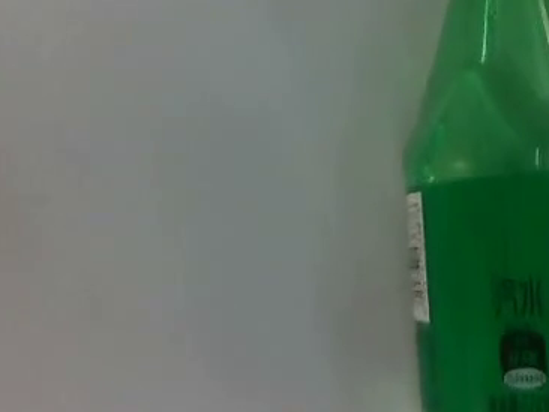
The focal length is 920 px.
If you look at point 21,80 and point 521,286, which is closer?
point 521,286

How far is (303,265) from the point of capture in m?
0.28

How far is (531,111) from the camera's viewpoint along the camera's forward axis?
234 mm

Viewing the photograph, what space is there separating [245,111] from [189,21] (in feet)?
0.11

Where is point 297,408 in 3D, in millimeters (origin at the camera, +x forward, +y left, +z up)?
(280, -7, -62)

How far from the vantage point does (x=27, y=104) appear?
11.41 inches

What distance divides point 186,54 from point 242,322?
0.279ft

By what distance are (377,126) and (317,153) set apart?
0.068 feet

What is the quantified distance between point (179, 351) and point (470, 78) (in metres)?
0.12

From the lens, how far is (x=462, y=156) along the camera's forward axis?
0.769ft

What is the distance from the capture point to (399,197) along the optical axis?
285mm

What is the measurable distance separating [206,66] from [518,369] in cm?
13.5

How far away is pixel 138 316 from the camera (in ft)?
0.93

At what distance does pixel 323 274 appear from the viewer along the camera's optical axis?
0.28 m

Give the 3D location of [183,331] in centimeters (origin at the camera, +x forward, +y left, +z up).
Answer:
(28.2, 2.8, -3.8)

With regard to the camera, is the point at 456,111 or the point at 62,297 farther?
the point at 62,297

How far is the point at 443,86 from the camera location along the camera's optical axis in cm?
25.1

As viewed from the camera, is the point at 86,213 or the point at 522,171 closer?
the point at 522,171

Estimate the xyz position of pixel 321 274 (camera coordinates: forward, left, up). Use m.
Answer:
(0.283, -0.015, -0.021)

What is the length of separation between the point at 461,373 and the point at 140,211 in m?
0.11

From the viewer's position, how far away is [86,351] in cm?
28.2
